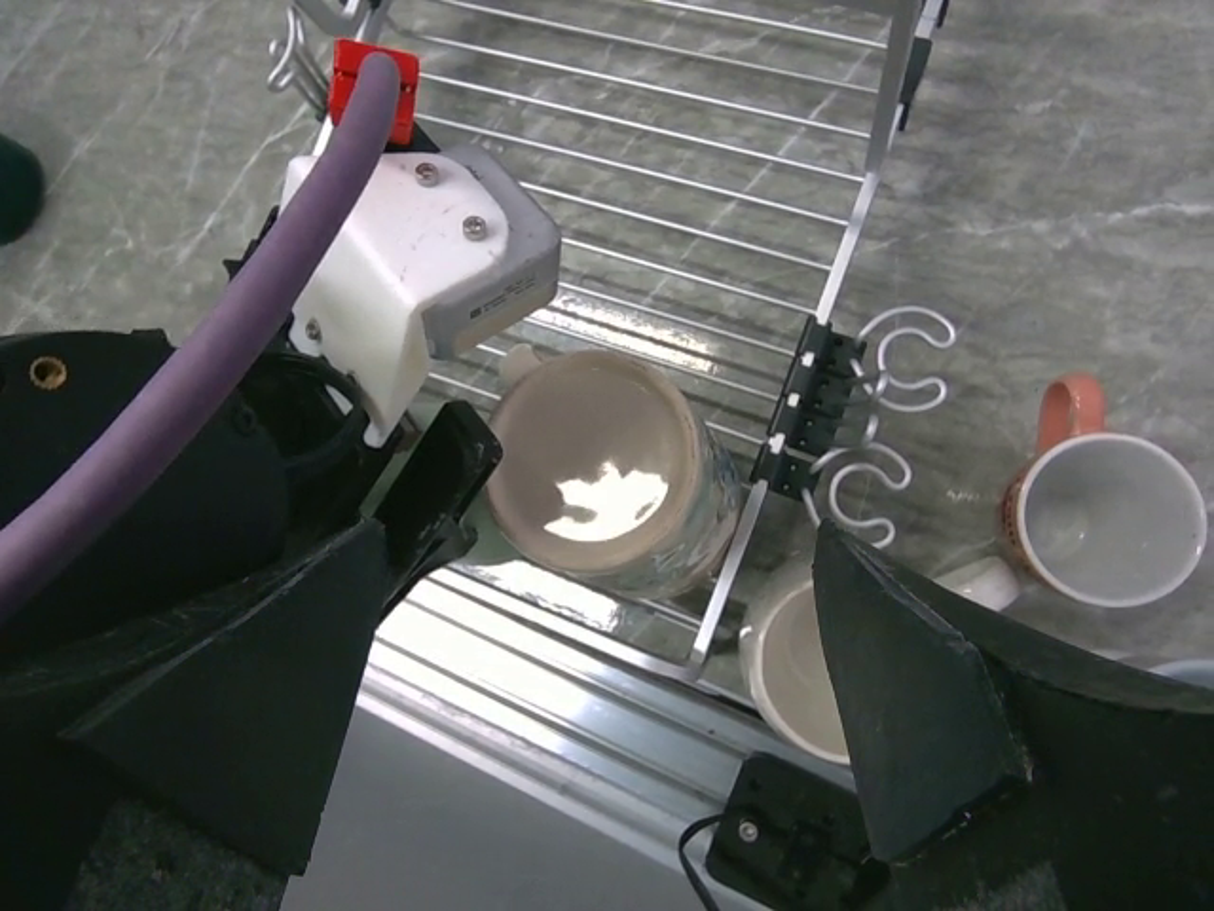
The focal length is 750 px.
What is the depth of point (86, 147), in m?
0.546
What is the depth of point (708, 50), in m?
0.442
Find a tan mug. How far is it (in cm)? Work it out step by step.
Position in the image: (613, 488)
Opposite edges: (588, 583), (638, 361)
Size in pixels = sqrt((638 - 588)**2 + (583 - 361)**2) = 228 px
True size ~ 7.5 cm
Depth = focal length * true size / size in pixels = 750 * 7.5 / 228 = 24.7 cm
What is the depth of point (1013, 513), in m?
0.305
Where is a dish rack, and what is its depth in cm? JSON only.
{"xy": [702, 141], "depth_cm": 43.6}
